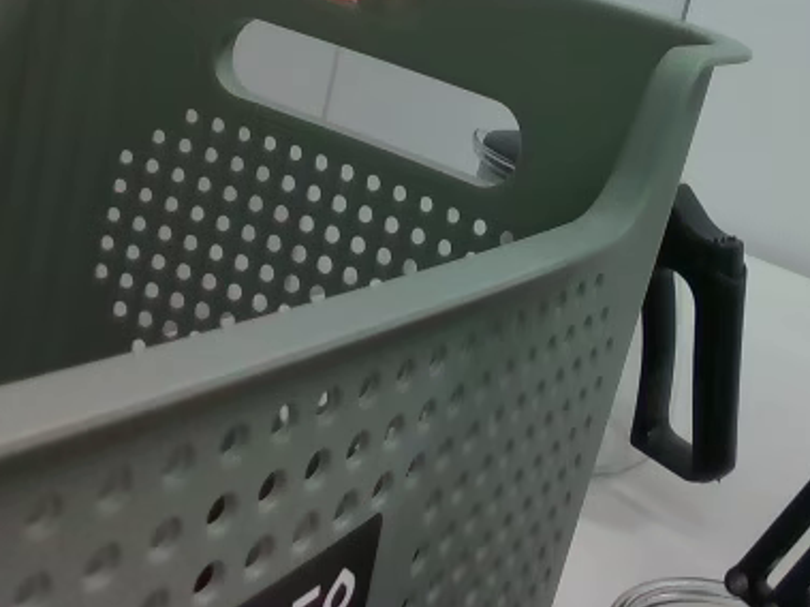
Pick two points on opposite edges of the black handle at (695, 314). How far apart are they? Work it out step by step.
True size ~ 10.0 cm
Edge pixels: (680, 476), (705, 212)
Apparent size = sqrt((705 - 680)**2 + (476 - 212)**2) = 265 px
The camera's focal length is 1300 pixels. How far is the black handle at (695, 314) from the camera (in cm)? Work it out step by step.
Depth = focal length * true size / apparent size = 1300 * 10.0 / 265 = 49.1 cm
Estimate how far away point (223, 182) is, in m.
0.42
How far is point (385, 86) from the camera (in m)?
0.65
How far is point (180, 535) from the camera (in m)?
0.17
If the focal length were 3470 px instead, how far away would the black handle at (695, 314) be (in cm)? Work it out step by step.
Depth = focal length * true size / apparent size = 3470 * 10.0 / 265 = 130.9 cm
